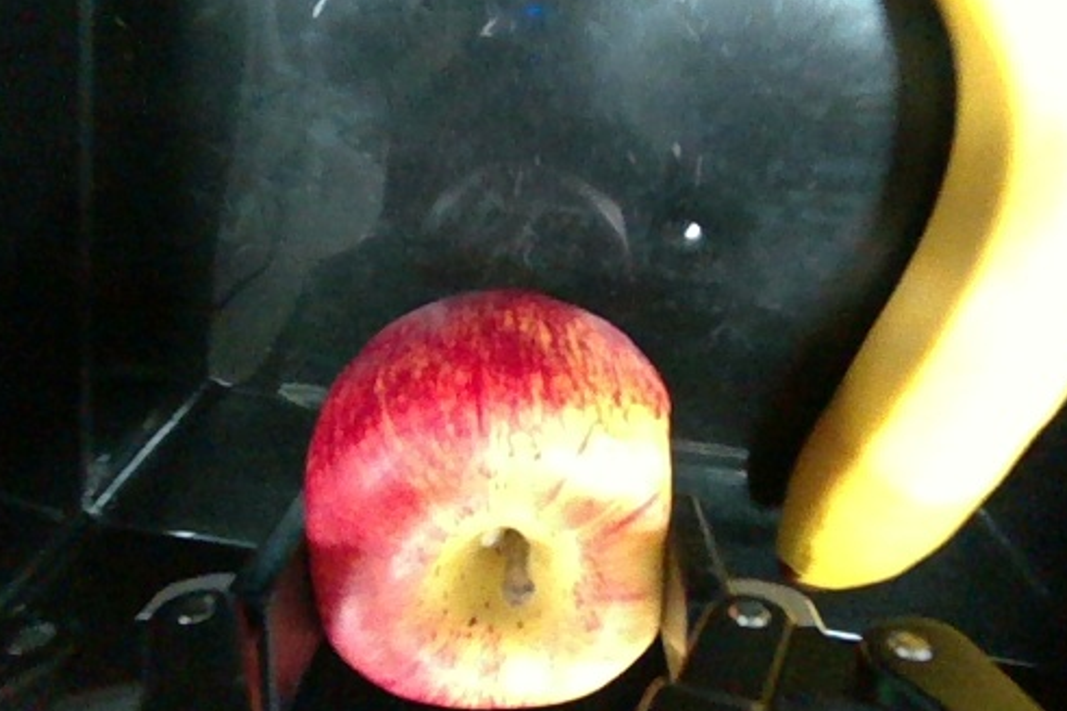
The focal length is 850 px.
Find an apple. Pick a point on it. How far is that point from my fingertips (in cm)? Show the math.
Where the fingertips would meet: at (495, 562), depth: about 16.4 cm
Apple: at (492, 494), depth: about 13.1 cm
Ahead = object depth - fingertip depth = 13.1 - 16.4 = -3.3 cm
Right of the fingertips: about 0.2 cm
Down from the fingertips: about -2.3 cm
Total distance = sqrt(ahead^2 + right^2 + down^2) = sqrt((-3.3)^2 + 0.2^2 + (-2.3)^2) = 4.0 cm
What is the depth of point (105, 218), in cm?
21.2
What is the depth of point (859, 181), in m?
0.203
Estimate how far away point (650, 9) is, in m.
0.193
